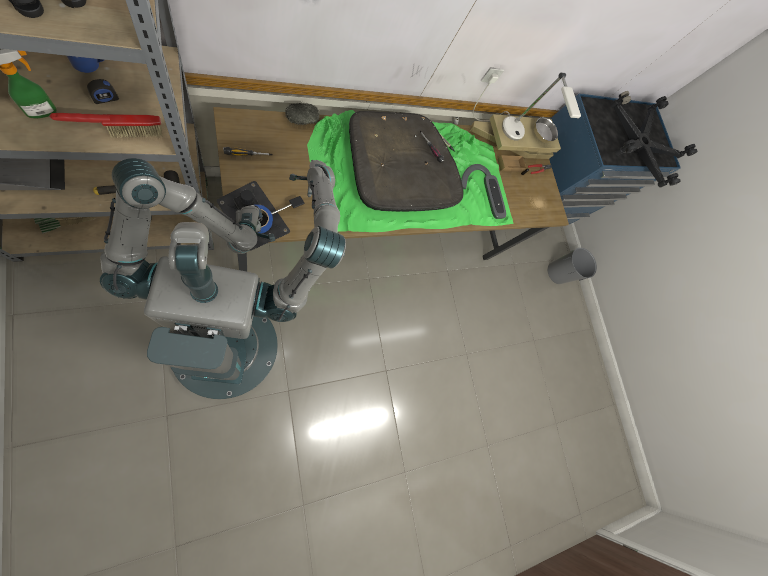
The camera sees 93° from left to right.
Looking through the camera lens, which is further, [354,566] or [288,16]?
[354,566]

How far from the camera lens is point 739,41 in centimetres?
191.0

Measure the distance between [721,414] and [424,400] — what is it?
181.3 centimetres

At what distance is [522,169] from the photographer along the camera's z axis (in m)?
2.04

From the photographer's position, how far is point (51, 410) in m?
1.68

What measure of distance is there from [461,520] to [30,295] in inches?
103.65

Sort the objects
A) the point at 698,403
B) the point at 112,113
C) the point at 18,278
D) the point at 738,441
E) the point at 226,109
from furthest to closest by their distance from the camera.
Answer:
the point at 698,403 → the point at 738,441 → the point at 18,278 → the point at 226,109 → the point at 112,113

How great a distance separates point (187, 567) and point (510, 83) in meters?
2.88

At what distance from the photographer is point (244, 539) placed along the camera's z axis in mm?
1811

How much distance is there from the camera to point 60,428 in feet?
5.51

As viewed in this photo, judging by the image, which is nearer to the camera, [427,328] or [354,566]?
[354,566]

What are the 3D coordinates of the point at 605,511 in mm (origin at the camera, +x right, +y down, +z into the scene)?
(1570, 1584, 2560)

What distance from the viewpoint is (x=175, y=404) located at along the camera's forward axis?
1.85 meters

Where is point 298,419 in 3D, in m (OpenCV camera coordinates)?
(-0.481, 0.740, 2.032)

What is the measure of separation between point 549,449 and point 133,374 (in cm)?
262.1

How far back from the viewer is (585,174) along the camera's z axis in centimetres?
205.6

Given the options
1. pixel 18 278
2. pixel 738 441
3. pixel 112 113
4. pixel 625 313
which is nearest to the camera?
pixel 112 113

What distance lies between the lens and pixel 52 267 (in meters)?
1.82

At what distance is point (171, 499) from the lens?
175.3 centimetres

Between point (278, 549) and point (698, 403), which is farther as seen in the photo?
point (698, 403)

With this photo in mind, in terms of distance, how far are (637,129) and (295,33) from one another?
6.266 ft

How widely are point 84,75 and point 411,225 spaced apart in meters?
1.30

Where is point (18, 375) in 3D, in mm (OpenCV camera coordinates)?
(-1695, 406, 1675)
